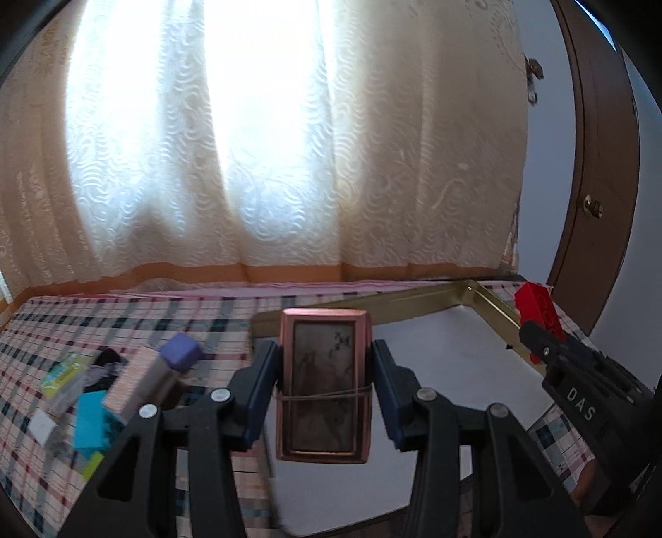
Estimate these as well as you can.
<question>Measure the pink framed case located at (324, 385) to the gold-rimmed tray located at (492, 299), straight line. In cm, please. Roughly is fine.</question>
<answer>About 27cm</answer>
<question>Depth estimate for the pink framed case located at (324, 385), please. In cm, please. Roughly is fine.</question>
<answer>About 11cm</answer>
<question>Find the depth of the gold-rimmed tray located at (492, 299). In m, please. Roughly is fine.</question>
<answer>About 0.27m</answer>
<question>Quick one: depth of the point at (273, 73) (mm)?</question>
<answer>About 212mm</answer>
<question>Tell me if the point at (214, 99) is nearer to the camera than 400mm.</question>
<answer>Yes</answer>
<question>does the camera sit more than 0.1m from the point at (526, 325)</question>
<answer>Yes</answer>
